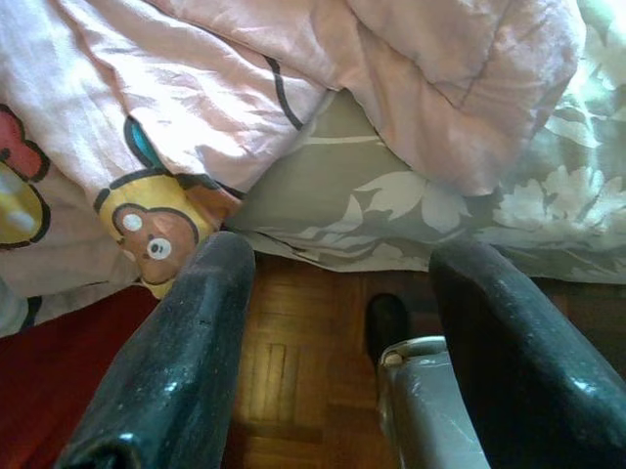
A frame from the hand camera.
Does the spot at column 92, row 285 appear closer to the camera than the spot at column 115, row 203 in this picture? no
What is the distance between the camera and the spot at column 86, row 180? 220 mm
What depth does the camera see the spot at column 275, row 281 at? 705 mm
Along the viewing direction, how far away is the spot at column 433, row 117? 224 mm
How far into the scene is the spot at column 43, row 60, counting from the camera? 212 mm
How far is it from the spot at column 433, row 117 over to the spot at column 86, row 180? 198 mm
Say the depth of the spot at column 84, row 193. 236 mm
